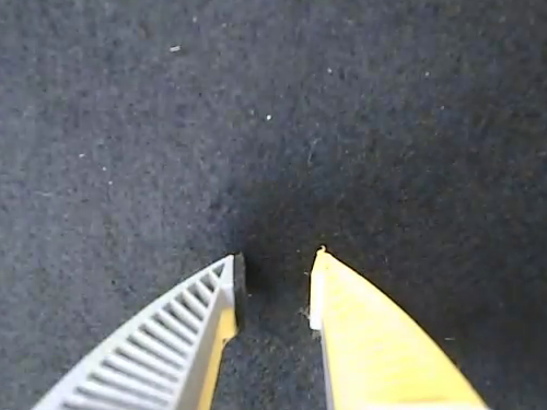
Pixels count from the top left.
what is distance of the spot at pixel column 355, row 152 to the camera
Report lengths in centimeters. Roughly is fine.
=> 11 cm.
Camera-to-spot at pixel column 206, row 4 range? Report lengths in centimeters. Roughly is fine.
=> 10 cm.
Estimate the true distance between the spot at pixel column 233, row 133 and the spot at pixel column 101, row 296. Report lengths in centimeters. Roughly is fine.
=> 5 cm.
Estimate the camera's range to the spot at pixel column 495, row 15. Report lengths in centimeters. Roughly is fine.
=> 10 cm.
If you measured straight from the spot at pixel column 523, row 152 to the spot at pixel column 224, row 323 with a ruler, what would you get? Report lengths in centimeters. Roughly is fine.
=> 7 cm.
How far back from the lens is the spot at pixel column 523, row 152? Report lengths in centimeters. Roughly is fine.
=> 11 cm.
